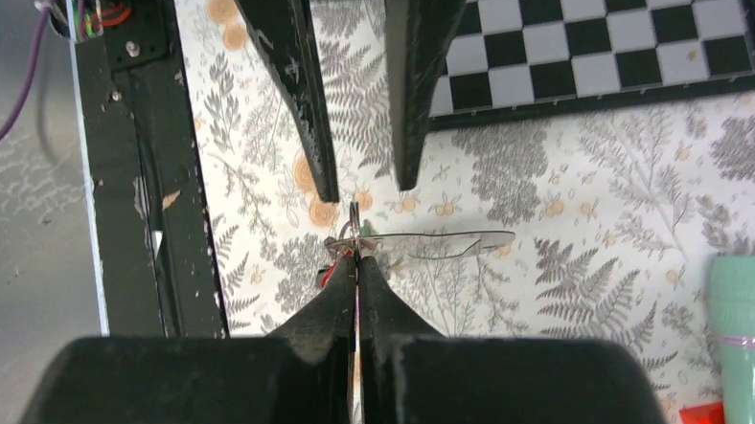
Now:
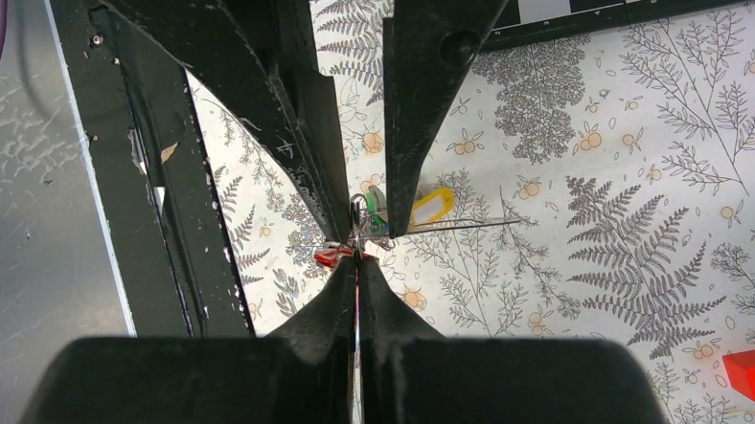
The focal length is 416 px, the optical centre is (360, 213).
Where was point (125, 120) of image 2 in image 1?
[132, 168]
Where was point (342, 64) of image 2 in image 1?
[338, 131]
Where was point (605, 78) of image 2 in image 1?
[564, 156]
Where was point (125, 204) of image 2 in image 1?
[122, 246]
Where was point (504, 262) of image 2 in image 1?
[479, 315]
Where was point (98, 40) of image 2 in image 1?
[117, 97]
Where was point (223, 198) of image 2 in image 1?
[219, 245]
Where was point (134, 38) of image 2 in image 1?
[150, 97]
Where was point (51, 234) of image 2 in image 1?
[41, 273]
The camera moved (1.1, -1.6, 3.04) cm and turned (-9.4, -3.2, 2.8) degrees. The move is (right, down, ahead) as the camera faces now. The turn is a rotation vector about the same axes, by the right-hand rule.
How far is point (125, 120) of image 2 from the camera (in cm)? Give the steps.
Match in image 1: (132, 168)
Lens distortion: small
With the camera's turn undone = (132, 168) rotated by (9.4, 3.2, -2.8) degrees = (152, 110)
Disparity in x = 152 - 125 = 27 px
Pixels from centre = 152 - 360 = -208 px
Depth = (focal length · move right - pixels from centre · move ahead) / disparity = (416 · 1.1 - (-208) · 3.04) / 27 = (457.6 - (-632.32)) / 27 = 1089.92 / 27 = 40.4 cm
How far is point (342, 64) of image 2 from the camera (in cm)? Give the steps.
Match in image 1: (338, 131)
Lens distortion: small
With the camera's turn undone = (338, 131) rotated by (9.4, 3.2, -2.8) degrees = (355, 58)
Disparity in x = 355 - 342 = 13 px
Pixels from centre = 355 - 360 = -5 px
Depth = (focal length · move right - pixels from centre · move ahead) / disparity = (416 · 1.1 - (-5) · 3.04) / 13 = (457.6 - (-15.2)) / 13 = 472.8 / 13 = 36.4 cm
